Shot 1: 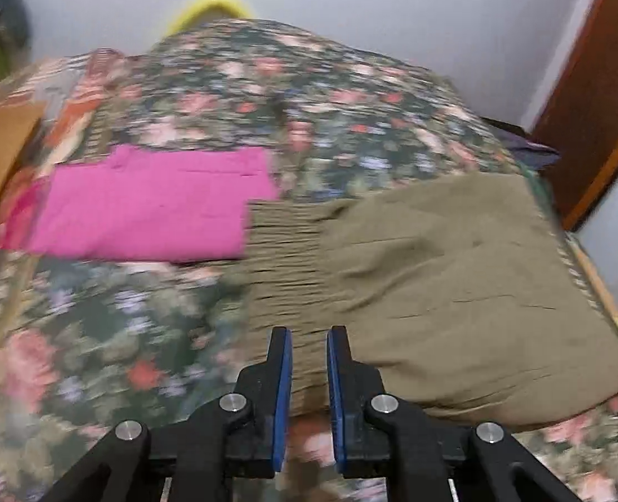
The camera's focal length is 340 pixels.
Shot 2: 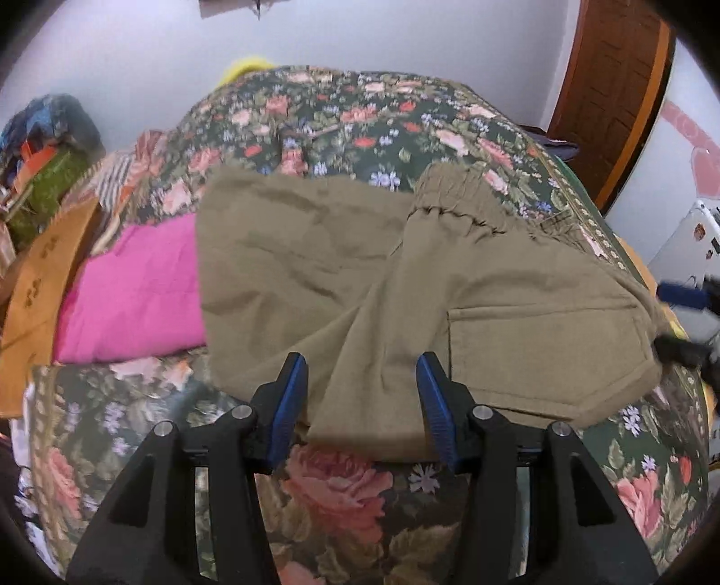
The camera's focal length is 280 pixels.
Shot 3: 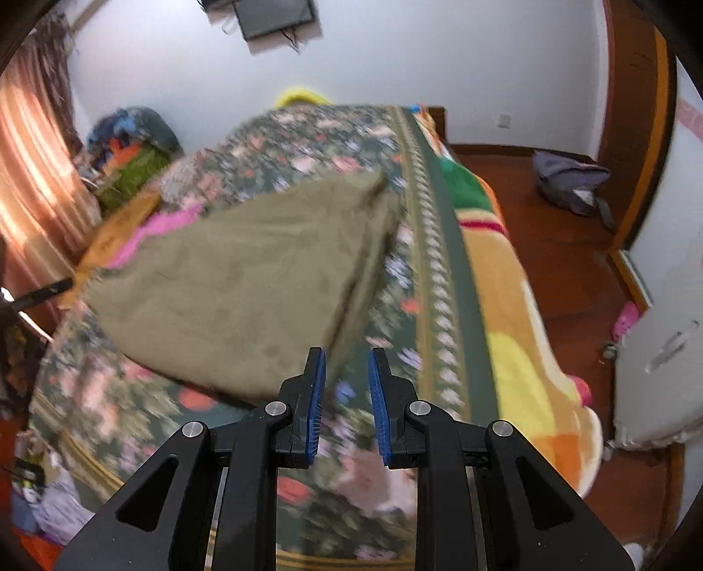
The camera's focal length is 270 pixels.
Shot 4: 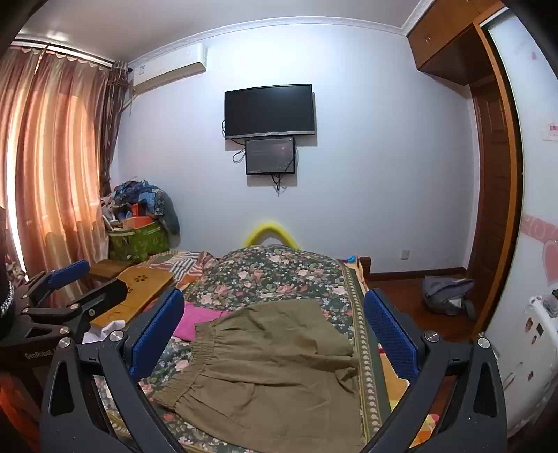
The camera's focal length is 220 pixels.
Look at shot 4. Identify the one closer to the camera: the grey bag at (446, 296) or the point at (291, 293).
Looks like the point at (291, 293).

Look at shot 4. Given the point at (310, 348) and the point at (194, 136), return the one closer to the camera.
The point at (310, 348) is in front.

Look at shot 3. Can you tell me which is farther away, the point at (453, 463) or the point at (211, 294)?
The point at (211, 294) is farther.

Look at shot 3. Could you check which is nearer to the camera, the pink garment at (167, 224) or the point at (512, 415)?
The point at (512, 415) is nearer.

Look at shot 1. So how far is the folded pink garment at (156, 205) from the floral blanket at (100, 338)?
15.0 cm or so.

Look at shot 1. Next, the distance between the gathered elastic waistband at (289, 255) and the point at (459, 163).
Roughly 33.1 cm.

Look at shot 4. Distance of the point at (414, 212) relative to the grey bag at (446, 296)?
Around 80.2 cm, point to point.

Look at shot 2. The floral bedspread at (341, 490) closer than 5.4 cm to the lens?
no

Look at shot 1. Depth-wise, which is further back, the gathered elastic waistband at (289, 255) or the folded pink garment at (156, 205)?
The folded pink garment is further.

